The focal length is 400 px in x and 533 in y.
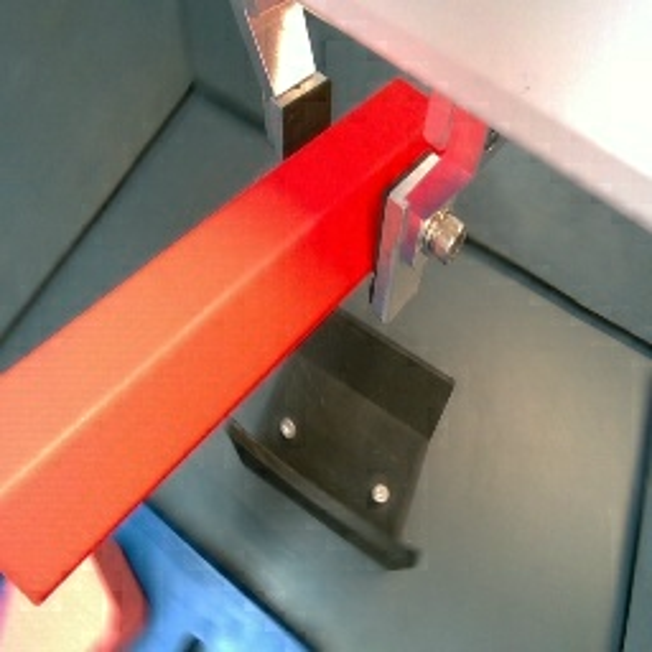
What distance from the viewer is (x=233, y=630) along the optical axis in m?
0.218

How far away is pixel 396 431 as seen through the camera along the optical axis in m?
0.302

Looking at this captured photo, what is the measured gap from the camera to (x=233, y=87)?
0.400 metres

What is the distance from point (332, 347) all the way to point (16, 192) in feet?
0.879

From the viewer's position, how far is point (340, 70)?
366 millimetres

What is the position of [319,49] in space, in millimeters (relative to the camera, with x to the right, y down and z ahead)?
(1, -194, 368)

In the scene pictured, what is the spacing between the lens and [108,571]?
18.8 cm

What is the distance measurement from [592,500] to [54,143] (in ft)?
1.569

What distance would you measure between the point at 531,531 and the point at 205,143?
381 millimetres

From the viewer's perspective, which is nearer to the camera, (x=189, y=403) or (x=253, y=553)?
(x=189, y=403)

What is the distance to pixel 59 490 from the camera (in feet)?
0.294

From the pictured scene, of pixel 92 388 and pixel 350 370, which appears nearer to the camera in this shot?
pixel 92 388

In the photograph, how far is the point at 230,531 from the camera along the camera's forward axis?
0.921ft

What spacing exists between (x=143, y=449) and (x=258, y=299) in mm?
42

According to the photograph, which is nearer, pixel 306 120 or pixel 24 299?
pixel 306 120

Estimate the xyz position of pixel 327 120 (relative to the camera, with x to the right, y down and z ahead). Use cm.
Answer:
(0.4, -6.2, 15.9)

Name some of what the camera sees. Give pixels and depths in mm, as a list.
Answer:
- fixture [355, 446]: 297 mm
- bright red bar [220, 306]: 104 mm

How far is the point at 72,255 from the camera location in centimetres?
34.7
